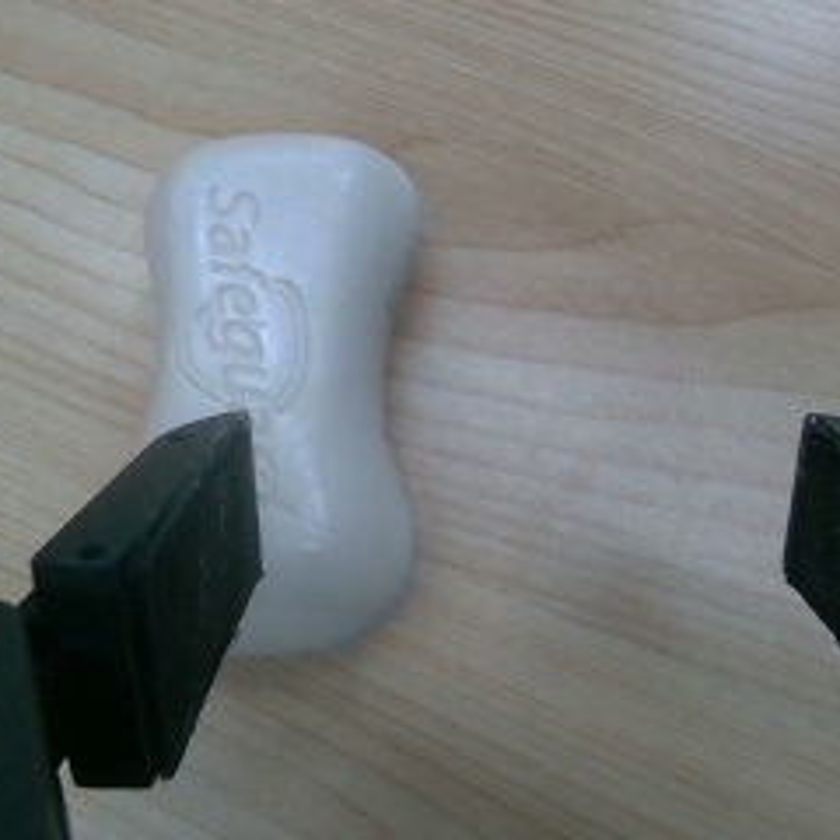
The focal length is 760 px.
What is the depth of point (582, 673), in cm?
13.7
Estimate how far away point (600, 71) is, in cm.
17.1
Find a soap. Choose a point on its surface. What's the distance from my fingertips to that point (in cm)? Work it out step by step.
Where the fingertips would meet: at (523, 478), depth ≈ 11.2 cm
Soap: at (281, 215), depth ≈ 12.8 cm
Ahead = object depth − fingertip depth = 12.8 − 11.2 = 1.6 cm
Right of the fingertips ≈ -4.0 cm
Down from the fingertips ≈ -4.3 cm
Distance = √(ahead² + right² + down²) = √(1.6² + (-4.0)² + (-4.3)²) = 6.1 cm
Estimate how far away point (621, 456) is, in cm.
14.7
